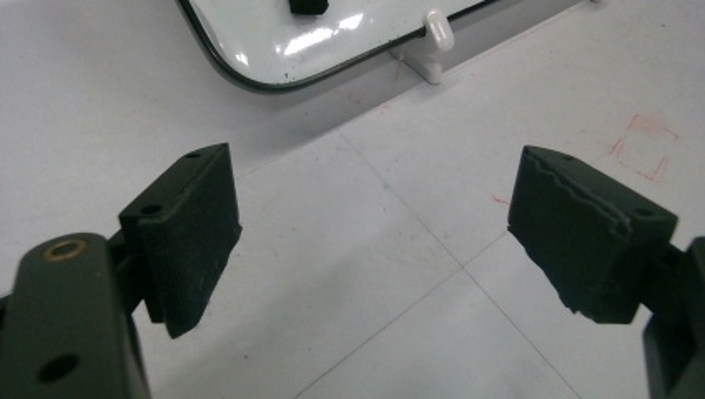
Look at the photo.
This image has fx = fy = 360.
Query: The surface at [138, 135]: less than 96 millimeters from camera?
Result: No
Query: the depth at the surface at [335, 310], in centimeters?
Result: I'd say 14.2 centimeters.
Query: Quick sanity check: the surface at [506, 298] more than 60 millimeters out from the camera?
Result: Yes
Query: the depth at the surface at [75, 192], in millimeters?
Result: The depth is 163 millimeters.
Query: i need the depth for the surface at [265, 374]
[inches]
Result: I'd estimate 5.1 inches.
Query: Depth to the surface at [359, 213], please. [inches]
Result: That's 6.5 inches.
